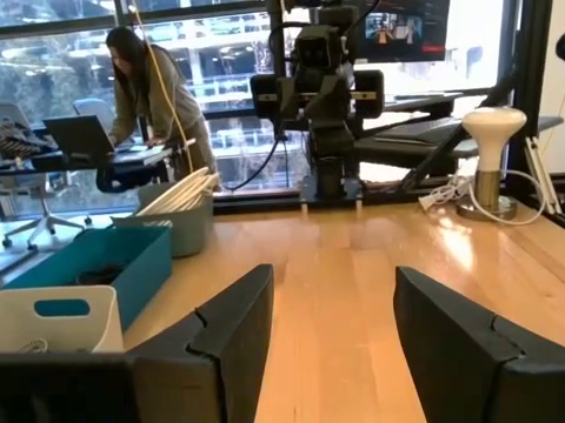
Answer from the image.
is the camera less than 110 centimeters away from pixel (385, 254)
yes
Find the depth of pixel (540, 22). A rough figure will do.
It's about 61 centimeters away.
Estimate the distance from the camera to pixel (247, 129). A rough figure will do.
It's 344 centimeters away.
I need to know which is nearer the camera, pixel (173, 240) or the person seen at (152, 100).
Pixel (173, 240), it seems.
Quick one: pixel (526, 270) nearer the lens than pixel (177, 139)?
yes
How far apart, point to point, are pixel (526, 270) and pixel (173, 240)? A rough figure will do.
Estimated: 48 centimeters.
Kindly provide the distance between pixel (540, 22) and the person seen at (152, 100). A rough figure will do.
Close to 220 centimeters.
